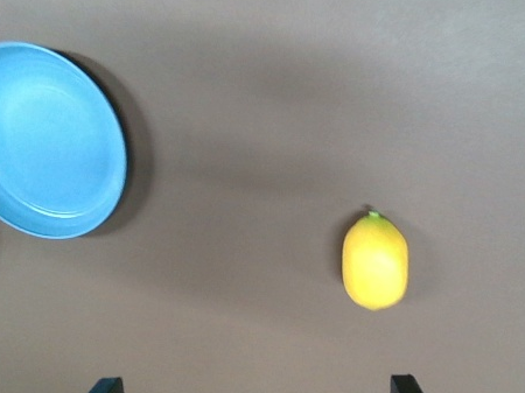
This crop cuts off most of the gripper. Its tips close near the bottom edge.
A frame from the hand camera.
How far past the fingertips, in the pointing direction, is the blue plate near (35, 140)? 32.4 cm ahead.
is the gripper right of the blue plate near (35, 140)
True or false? True
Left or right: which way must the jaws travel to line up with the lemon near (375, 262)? Going by the photo, right.
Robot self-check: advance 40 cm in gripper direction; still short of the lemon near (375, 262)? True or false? False
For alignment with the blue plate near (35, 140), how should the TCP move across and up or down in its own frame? You'd move 25.2 cm left and 10.4 cm up.
